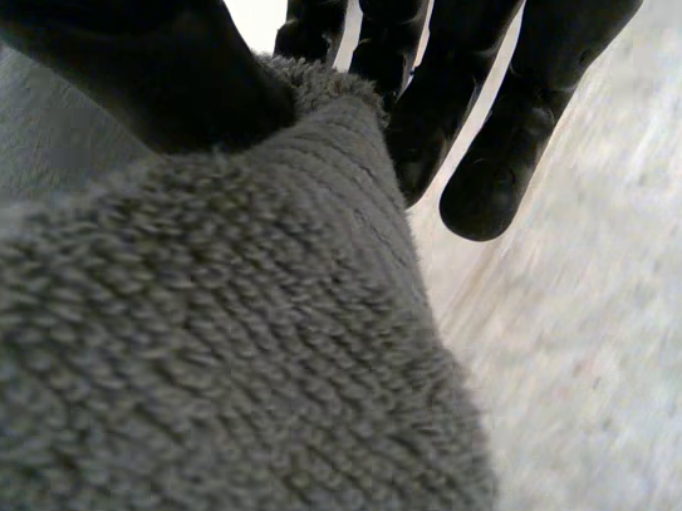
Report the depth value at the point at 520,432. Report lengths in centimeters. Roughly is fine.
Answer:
52 cm.
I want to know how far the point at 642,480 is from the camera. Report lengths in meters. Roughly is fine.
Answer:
0.47 m.
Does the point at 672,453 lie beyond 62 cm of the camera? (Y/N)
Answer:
N.
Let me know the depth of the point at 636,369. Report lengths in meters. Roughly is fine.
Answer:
0.50 m.
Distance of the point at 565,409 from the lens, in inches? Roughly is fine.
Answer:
20 in.
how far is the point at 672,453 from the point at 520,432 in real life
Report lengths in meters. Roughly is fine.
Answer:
0.13 m.
